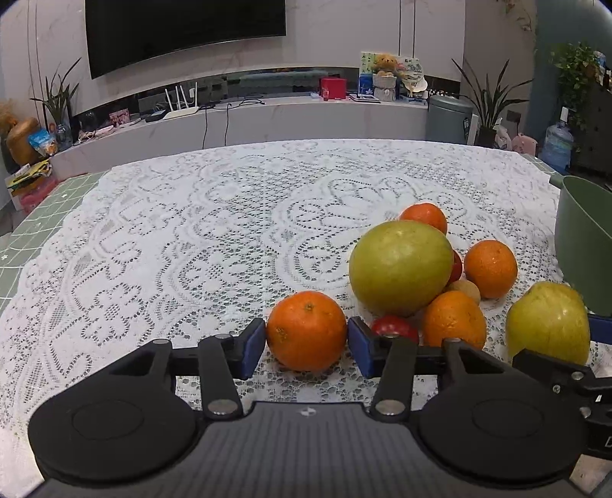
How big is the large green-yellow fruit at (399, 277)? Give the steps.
True size ≈ 5.9 cm
Edges: (397, 315), (404, 220)
Size in the image = sqrt((404 - 397)^2 + (315 - 220)^2) = 95 px
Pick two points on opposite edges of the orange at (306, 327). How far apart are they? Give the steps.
True size ≈ 4.5 cm
Edges: (306, 290), (306, 371)
Size in the image = 371 - 290 = 81 px
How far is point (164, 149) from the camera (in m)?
1.397
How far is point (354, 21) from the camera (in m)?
1.255
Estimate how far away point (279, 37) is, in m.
1.294
